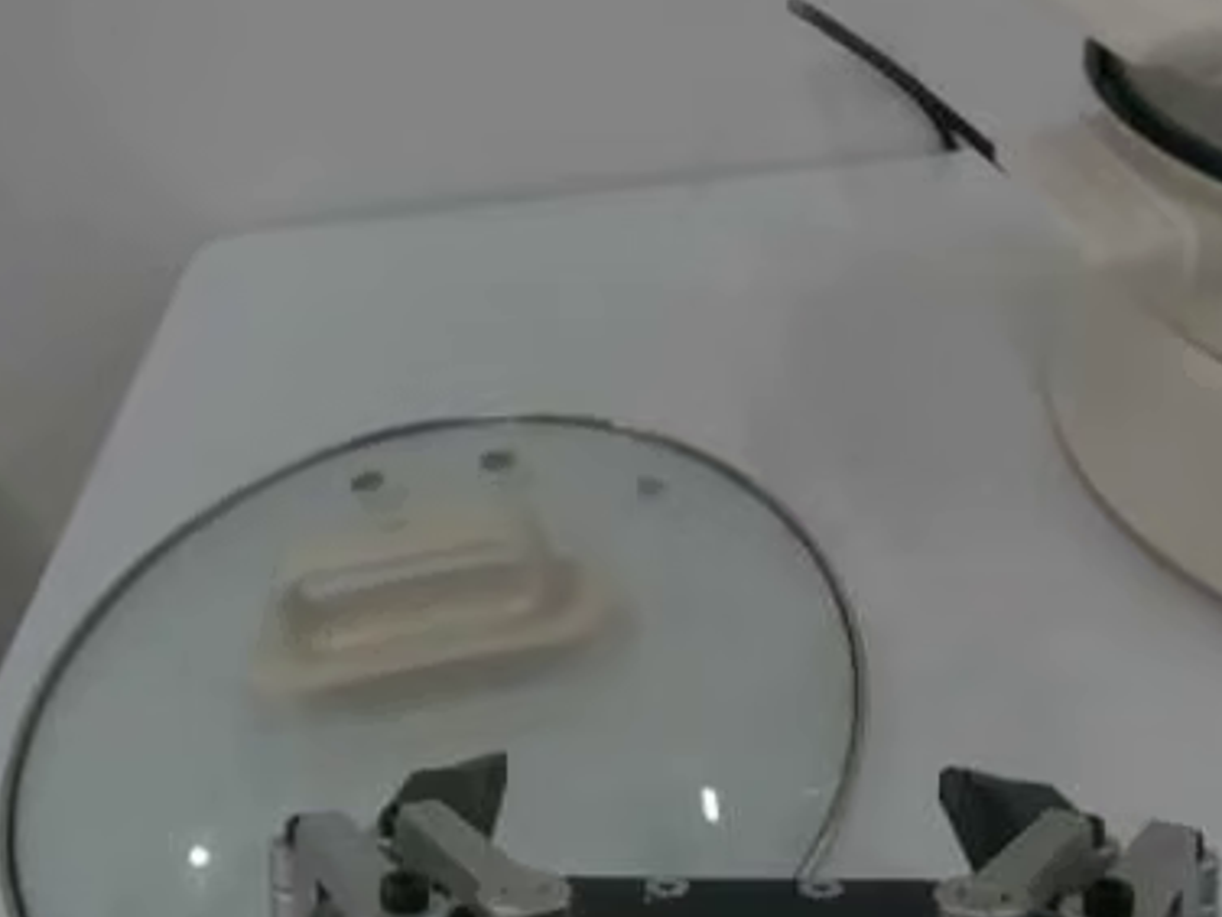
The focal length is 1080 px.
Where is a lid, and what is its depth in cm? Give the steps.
Location: (528, 590)
Opposite edges: (15, 915), (811, 545)
Size in pixels = √((811 − 15)² + (915 − 545)²) = 878 px
Real size ≈ 27.5 cm
Distance = focal length × real size / size in pixels = 1080 × 27.5 / 878 = 33.8 cm
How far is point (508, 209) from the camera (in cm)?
62.3
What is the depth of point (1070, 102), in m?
0.640
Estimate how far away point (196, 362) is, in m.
0.521
